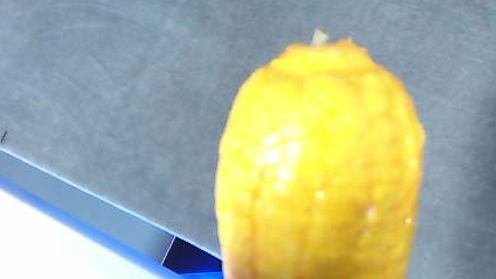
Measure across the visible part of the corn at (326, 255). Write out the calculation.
Real size ≈ 3.8 cm
Edge pixels: (222, 255), (410, 255)
Size in pixels = 410 - 222 = 188 px
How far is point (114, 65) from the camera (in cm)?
33.3
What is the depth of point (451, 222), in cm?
28.8
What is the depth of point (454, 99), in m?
0.289
